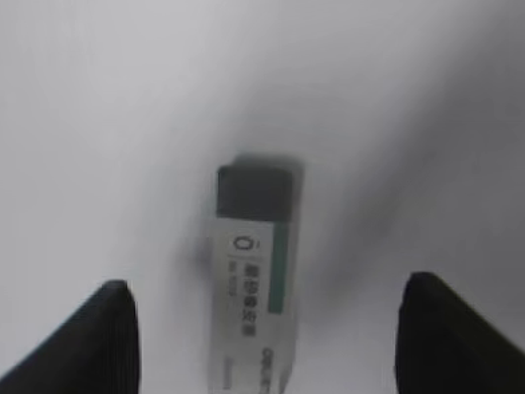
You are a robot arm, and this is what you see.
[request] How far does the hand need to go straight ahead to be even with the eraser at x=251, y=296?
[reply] approximately 1.4 cm
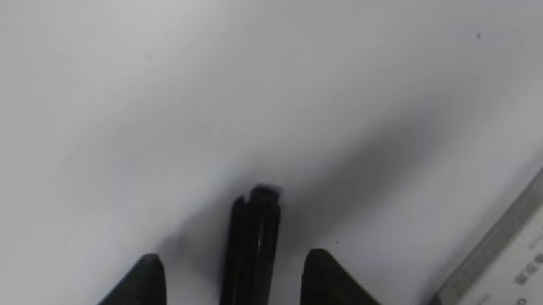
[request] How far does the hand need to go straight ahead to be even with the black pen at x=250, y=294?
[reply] approximately 0.6 cm
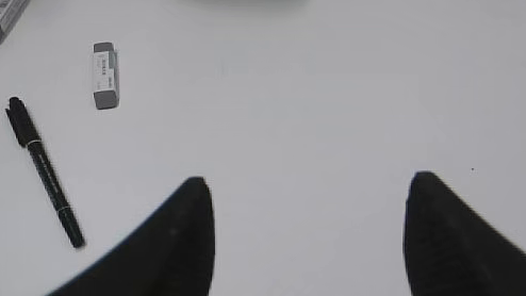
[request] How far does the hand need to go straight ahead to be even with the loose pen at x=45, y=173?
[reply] approximately 21.3 cm
